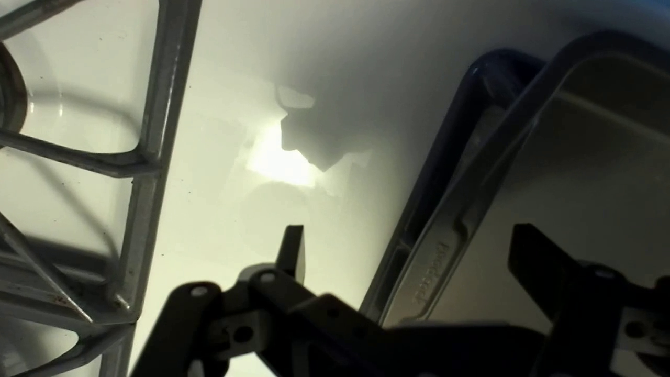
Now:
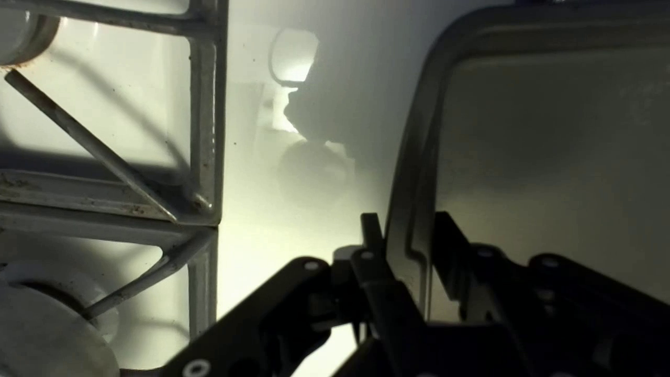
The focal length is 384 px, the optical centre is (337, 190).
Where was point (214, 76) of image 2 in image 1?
[151, 202]
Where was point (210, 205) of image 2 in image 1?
[130, 306]
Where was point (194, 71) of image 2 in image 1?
[134, 194]
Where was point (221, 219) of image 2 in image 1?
[140, 315]
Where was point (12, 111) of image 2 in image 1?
out of view
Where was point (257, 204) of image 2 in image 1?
hidden
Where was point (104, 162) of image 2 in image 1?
[32, 265]
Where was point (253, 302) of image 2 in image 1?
on the gripper
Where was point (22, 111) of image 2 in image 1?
out of view
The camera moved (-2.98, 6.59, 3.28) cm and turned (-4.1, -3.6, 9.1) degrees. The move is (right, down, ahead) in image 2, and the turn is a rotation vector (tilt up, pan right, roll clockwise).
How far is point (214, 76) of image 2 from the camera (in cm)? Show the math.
Same point in image 1: (151, 202)
Lens distortion: small
Corrected for the turn = (151, 202) rotated by (4.1, 3.6, -9.1) degrees = (182, 201)
Disparity in y = 201 − 76 = 125 px
Pixels from centre = 201 − 190 = 11 px
Depth = (focal length × move down − pixels from centre × move ahead) ÷ disparity = (384 × 6.59 − 11 × 3.28) ÷ 125 = (2530.56 − 36.08) ÷ 125 = 2494.48 ÷ 125 = 20.0 cm
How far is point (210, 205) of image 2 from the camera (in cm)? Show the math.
Same point in image 1: (130, 306)
Lens distortion: small
Corrected for the turn = (130, 306) rotated by (4.1, 3.6, -9.1) degrees = (182, 301)
Disparity in y = 301 − 205 = 96 px
Pixels from centre = 301 − 190 = 111 px
Depth = (focal length × move down − pixels from centre × move ahead) ÷ disparity = (384 × 6.59 − 111 × 3.28) ÷ 96 = (2530.56 − 364.08) ÷ 96 = 2166.48 ÷ 96 = 22.6 cm
